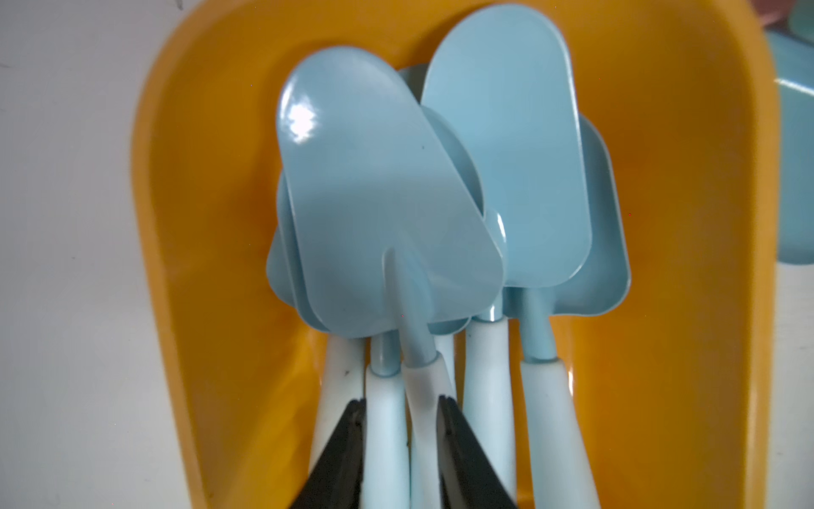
The yellow box at (661, 220) is at a depth of 9.1 cm.
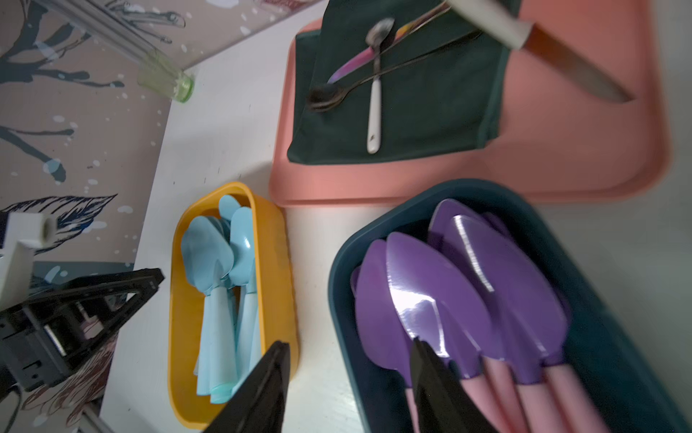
The dark blue box at (337, 270) is at a depth of 21.5 cm.
